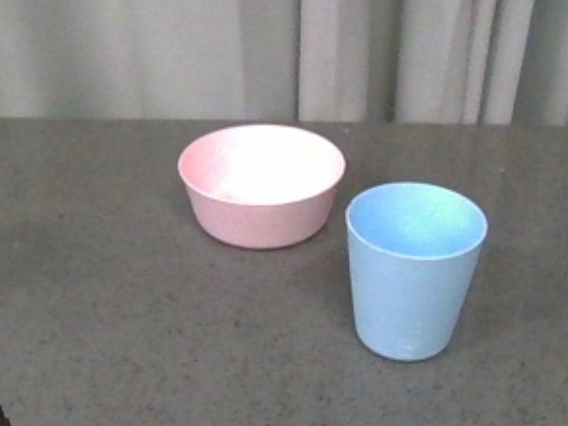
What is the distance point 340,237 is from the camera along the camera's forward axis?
574mm

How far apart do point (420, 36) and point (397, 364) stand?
350 mm

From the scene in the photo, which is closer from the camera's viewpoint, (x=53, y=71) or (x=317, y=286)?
(x=317, y=286)

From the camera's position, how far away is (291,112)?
29.64 inches

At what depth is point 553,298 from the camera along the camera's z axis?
0.51 metres

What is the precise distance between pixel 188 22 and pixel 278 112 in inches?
4.72

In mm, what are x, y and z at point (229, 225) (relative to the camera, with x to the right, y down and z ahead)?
(-38, 9, 546)

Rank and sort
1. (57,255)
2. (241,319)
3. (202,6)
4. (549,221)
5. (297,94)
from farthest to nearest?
(297,94) > (202,6) > (549,221) > (57,255) > (241,319)

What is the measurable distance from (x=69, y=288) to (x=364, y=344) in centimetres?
20.0

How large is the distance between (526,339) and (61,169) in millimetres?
403

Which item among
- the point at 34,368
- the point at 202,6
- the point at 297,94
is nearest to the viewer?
the point at 34,368

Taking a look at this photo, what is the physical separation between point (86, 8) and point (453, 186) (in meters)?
0.37

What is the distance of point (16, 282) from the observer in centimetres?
52.2

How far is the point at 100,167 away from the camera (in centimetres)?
66.8

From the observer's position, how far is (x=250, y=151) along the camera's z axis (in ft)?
2.06

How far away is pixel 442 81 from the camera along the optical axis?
0.71 meters

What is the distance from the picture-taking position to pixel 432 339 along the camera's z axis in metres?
0.45

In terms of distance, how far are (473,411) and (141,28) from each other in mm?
459

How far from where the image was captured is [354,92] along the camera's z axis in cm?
73.9

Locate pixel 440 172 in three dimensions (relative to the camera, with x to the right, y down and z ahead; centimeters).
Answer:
(13.2, -3.4, 66.6)

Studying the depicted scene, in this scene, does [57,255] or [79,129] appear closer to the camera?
[57,255]

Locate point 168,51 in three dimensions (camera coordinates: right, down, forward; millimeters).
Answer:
(-106, -148, 718)

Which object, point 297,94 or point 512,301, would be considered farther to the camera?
point 297,94
